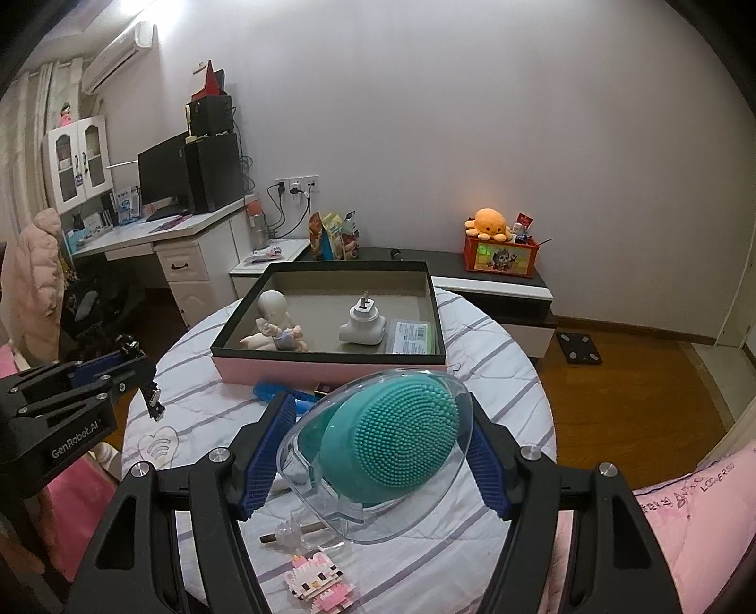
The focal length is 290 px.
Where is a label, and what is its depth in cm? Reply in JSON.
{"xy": [410, 337], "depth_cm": 35.2}
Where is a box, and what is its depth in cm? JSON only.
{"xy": [321, 293], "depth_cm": 50.5}
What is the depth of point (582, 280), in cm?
133.0
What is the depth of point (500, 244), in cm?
113.0
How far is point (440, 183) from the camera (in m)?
1.221
